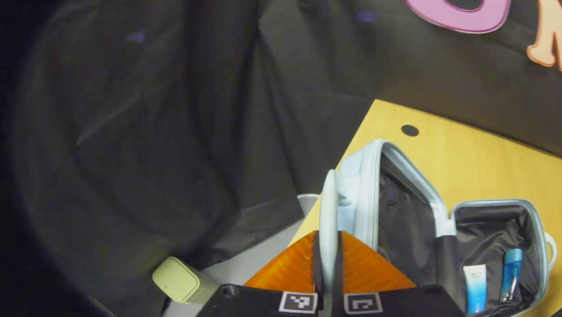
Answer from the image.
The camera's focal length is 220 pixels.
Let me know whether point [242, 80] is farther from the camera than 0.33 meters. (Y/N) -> Y.
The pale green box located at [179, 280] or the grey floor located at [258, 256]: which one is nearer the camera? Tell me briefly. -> The pale green box, it seems.
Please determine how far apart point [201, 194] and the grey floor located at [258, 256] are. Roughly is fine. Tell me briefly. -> I get 0.51 meters.
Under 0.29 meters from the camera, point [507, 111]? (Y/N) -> N.
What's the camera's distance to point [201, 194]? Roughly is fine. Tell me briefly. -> Point [201, 194] sits about 0.73 meters away.
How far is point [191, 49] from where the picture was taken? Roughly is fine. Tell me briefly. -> Point [191, 49] sits about 0.49 meters away.
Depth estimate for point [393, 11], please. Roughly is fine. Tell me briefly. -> I'd estimate 0.39 meters.
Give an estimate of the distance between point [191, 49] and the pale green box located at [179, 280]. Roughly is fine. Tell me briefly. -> Roughly 0.84 meters.
